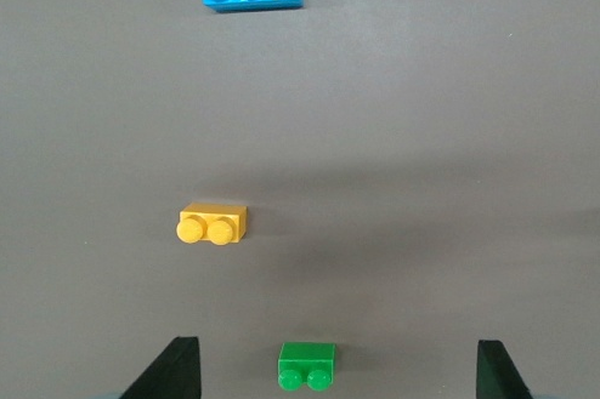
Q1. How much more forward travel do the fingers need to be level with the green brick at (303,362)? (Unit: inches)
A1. about 14.0 inches

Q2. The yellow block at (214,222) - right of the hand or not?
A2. no

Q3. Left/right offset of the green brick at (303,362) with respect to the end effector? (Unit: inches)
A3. 2.7 inches left

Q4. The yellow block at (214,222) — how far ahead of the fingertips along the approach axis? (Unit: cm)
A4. about 32.1 centimetres

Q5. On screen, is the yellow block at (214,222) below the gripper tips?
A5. no

